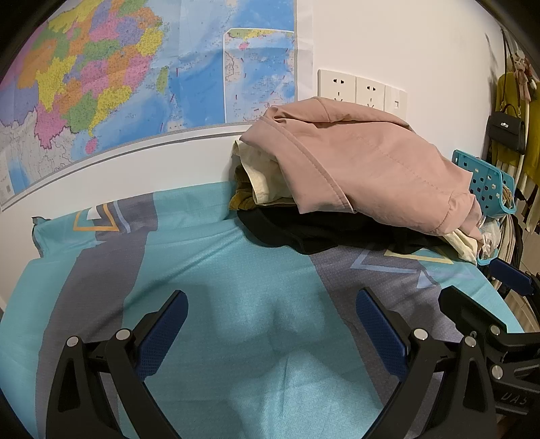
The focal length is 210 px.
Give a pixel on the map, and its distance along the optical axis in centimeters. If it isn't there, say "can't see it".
(135, 84), 27.3 cm
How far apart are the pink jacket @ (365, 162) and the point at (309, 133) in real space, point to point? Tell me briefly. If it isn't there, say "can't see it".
10.8 cm or so.
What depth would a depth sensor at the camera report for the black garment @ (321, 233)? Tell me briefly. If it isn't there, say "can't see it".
Looks like 30.8 cm.
